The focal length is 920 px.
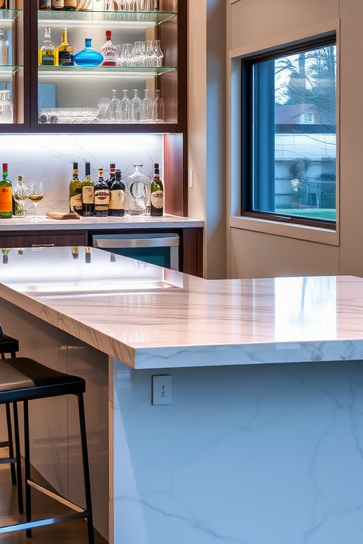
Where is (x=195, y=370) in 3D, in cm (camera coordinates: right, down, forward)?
(4, 26, 248)

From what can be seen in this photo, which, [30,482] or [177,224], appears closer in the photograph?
[30,482]

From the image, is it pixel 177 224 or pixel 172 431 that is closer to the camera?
pixel 172 431

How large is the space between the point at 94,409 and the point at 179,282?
545 mm

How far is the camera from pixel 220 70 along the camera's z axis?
5.66 metres

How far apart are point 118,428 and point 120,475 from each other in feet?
0.40

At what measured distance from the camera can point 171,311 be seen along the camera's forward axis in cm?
259

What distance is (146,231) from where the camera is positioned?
228 inches

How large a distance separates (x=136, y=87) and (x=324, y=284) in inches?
136

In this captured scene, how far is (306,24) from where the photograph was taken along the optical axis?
459 cm

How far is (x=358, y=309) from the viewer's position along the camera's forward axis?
8.69ft

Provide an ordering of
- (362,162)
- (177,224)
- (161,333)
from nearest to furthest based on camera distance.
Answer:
(161,333), (362,162), (177,224)

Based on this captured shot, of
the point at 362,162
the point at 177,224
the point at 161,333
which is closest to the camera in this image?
the point at 161,333

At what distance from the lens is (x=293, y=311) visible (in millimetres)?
2612

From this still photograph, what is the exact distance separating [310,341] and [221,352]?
22 centimetres

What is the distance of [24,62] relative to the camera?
5.79m

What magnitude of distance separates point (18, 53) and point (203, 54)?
1232 millimetres

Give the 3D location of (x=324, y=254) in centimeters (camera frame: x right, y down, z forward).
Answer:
(69, -9, 452)

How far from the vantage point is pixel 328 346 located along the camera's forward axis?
2.20 m

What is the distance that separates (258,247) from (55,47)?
196cm

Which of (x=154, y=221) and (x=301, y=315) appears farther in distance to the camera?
(x=154, y=221)

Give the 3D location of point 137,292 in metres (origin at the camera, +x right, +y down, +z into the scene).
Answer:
(-0.14, 0.06, 2.92)

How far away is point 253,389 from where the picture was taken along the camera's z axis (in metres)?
2.55
